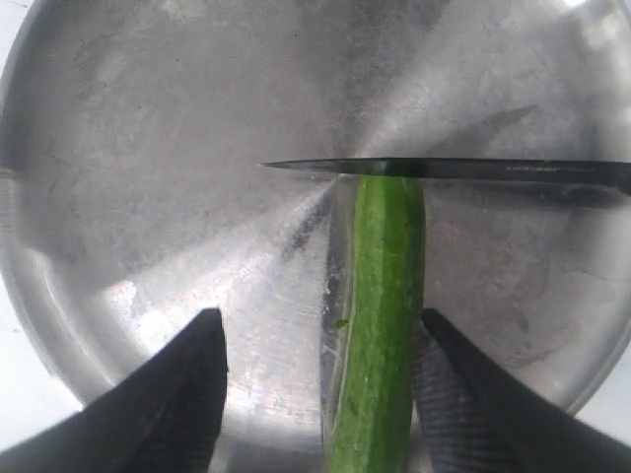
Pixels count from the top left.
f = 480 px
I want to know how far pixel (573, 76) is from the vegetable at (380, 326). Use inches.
5.3 inches
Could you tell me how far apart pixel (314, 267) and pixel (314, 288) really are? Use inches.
0.3 inches
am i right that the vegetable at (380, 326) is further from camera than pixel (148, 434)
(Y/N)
Y
